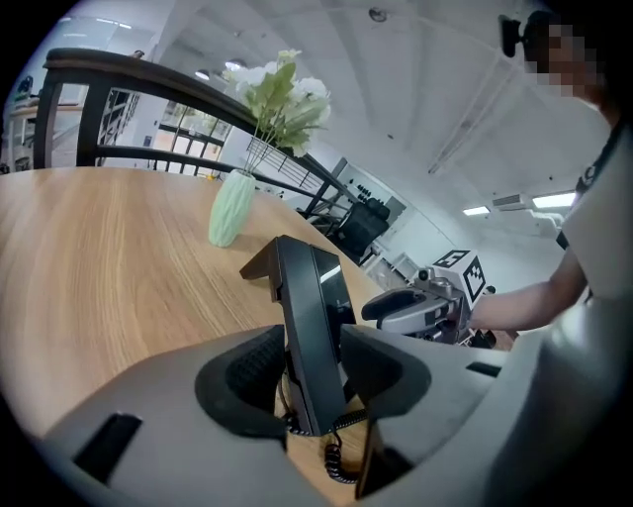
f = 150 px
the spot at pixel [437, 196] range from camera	12 feet
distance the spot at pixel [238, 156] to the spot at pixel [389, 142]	17 feet
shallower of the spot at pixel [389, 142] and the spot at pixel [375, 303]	the spot at pixel [375, 303]
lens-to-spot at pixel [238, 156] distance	14 feet
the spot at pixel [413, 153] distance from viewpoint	12 feet
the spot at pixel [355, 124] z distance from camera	14 feet
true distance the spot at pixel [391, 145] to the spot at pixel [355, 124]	5 feet
